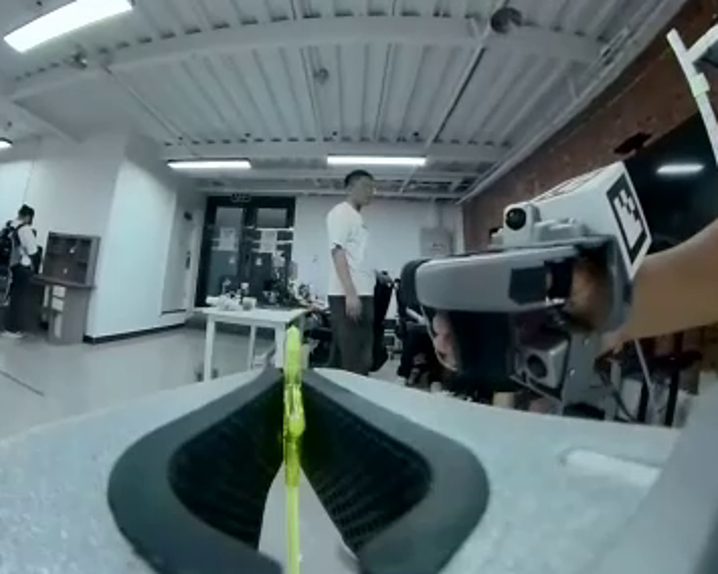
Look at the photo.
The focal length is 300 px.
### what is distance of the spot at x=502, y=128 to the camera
around 11.4ft

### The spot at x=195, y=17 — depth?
around 4.9ft

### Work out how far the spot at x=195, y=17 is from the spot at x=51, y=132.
around 11.4ft

